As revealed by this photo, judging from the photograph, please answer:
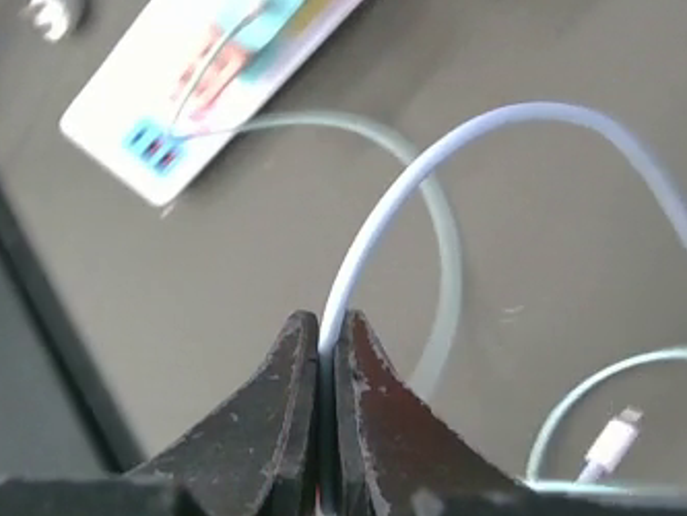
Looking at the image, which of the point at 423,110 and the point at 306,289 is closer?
the point at 423,110

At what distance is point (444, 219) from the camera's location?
38.3 centimetres

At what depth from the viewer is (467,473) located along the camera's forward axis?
80 millimetres

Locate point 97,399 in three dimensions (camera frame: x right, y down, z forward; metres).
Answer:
(-0.164, 0.094, 0.546)

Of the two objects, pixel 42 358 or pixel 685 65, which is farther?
pixel 42 358

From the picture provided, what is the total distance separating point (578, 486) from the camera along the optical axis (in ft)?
1.107

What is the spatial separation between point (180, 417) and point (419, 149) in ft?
0.736

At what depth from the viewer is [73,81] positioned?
0.582 metres

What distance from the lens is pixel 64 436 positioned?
559 millimetres

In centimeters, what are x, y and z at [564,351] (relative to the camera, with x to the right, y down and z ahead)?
(9.4, 4.0, 34.5)

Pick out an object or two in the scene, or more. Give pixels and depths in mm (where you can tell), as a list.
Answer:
- strip (246, 60): 418 mm
- thin pale blue cable (527, 112)

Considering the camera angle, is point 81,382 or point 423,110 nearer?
point 423,110

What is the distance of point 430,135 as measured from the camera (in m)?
0.391

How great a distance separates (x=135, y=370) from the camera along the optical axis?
522 mm

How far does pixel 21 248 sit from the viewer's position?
2.021ft

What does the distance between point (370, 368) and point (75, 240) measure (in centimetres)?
49.7

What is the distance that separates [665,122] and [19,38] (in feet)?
1.678
